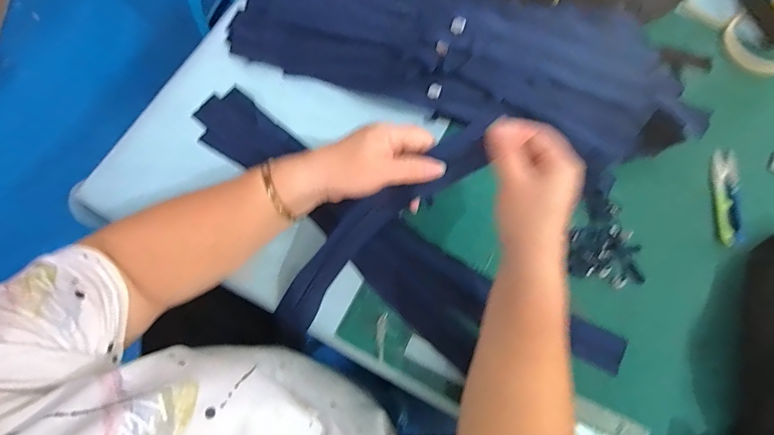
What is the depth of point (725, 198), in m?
0.487
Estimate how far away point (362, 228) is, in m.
0.392
